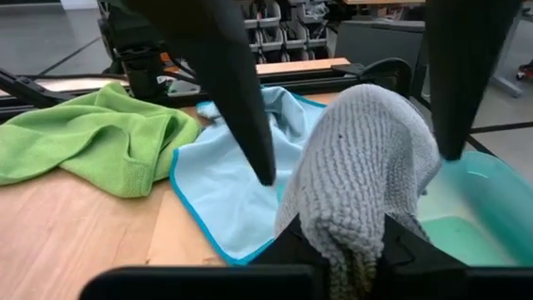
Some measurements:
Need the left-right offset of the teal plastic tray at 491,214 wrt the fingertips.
The arm's lateral step to align the jaws with the teal plastic tray at 491,214 is 152mm right.
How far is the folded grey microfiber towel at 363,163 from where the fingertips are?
The folded grey microfiber towel at 363,163 sits 27mm from the gripper's fingertips.
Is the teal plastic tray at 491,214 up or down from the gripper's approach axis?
To aim directly at the teal plastic tray at 491,214, the end effector must shift, in its own frame, down.
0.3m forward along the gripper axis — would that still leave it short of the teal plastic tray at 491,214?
no
